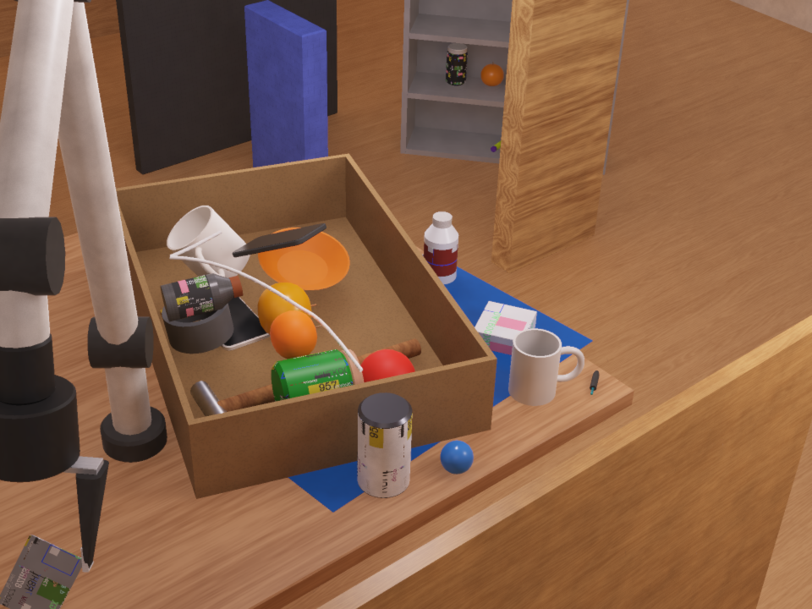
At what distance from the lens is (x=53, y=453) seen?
967mm

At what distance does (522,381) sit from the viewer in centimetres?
158.6

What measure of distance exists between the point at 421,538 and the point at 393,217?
2.419 ft

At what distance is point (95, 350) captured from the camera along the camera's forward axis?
1.39 metres

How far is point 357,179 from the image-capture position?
1.90 metres

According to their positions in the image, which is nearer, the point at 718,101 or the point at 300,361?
the point at 300,361

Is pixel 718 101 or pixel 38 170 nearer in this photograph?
pixel 38 170

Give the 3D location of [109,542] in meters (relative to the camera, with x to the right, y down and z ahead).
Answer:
(-0.351, 0.282, 1.373)

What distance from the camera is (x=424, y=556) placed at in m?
1.00

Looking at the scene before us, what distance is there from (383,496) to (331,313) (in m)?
0.41

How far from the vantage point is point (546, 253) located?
306.5 cm

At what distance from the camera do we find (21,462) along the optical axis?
3.138 ft

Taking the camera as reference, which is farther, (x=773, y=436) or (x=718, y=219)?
(x=718, y=219)

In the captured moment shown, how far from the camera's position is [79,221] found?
50.09 inches

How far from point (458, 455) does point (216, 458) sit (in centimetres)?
29.9

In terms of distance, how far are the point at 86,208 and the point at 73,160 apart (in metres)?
0.06

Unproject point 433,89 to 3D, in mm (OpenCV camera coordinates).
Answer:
(82, -641, 3453)

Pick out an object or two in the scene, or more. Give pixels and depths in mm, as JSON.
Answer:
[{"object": "can", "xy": [384, 445], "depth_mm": 1391}, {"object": "mug", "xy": [539, 366], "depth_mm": 1564}]
